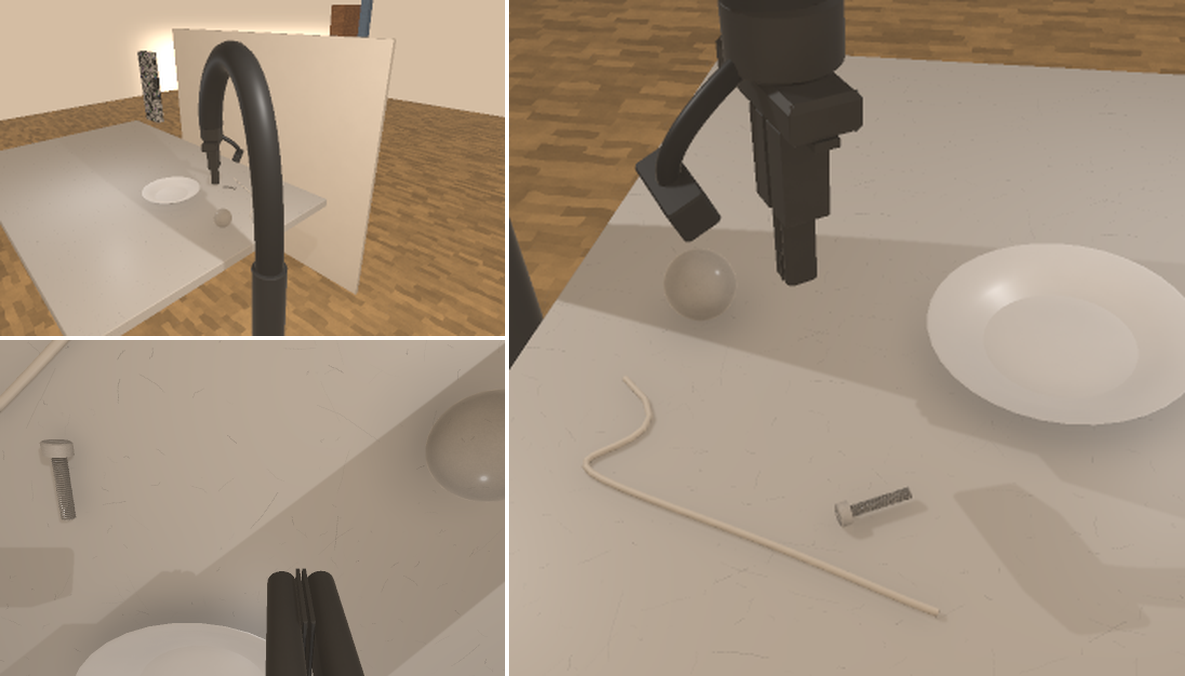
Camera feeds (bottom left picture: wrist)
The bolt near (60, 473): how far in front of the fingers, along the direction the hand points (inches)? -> 3.2 inches
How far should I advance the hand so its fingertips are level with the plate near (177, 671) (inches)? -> 3.3 inches
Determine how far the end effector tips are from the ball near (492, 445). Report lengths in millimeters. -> 106 millimeters
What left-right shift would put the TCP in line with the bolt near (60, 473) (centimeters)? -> Left 13.3 centimeters
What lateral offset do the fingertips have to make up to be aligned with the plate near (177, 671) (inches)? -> Left 3.6 inches
